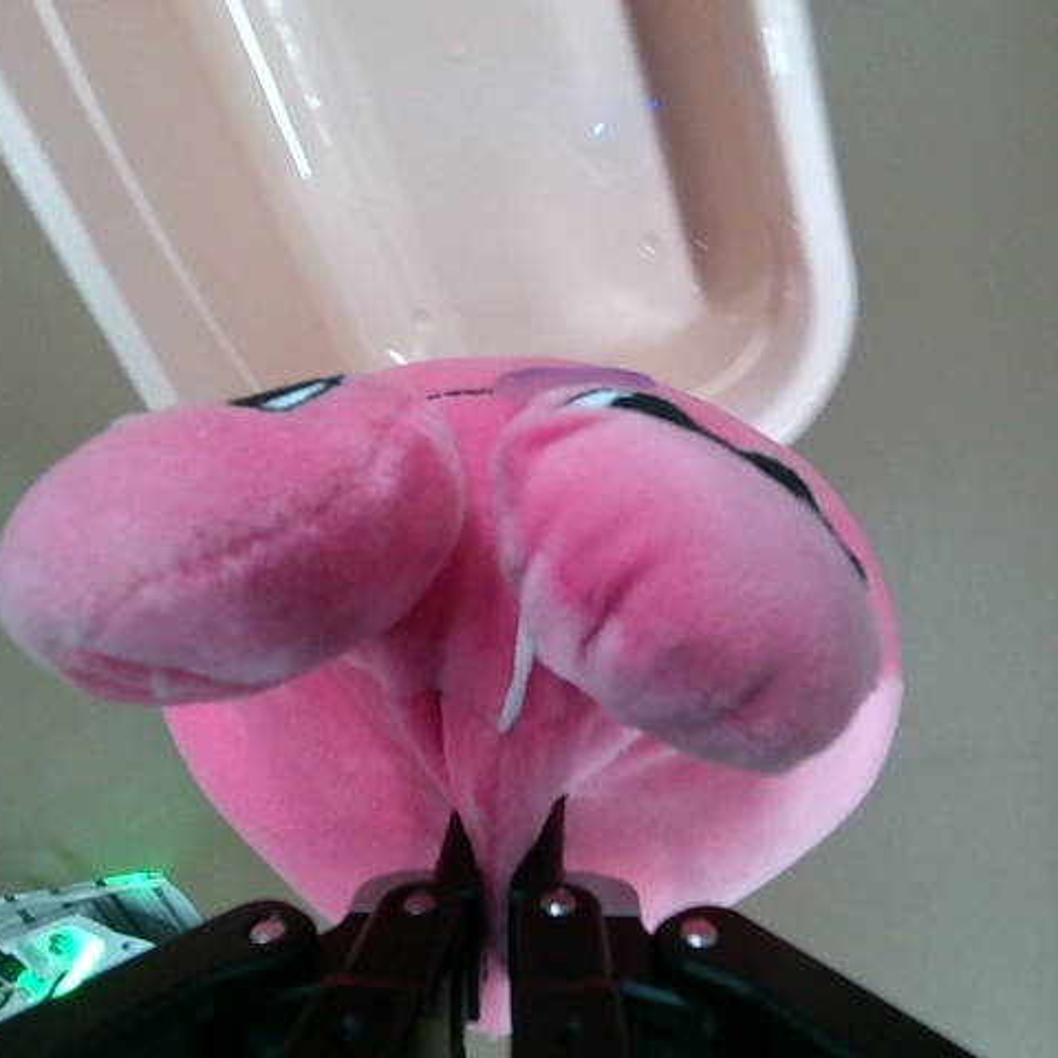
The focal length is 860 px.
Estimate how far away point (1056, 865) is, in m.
0.561
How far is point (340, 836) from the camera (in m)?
0.149
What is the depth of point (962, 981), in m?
0.617
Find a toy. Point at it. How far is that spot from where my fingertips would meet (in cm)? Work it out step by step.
Where the fingertips would meet: pixel (515, 842), depth ≈ 16.4 cm
Toy: pixel (481, 589), depth ≈ 13.5 cm
Ahead = object depth - fingertip depth = 13.5 - 16.4 = -2.9 cm
Right of the fingertips ≈ -0.4 cm
Down from the fingertips ≈ -5.1 cm
Straight-line distance = √(ahead² + right² + down²) = √((-2.9)² + (-0.4)² + (-5.1)²) = 5.9 cm
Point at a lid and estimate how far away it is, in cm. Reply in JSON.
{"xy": [281, 192], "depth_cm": 38.4}
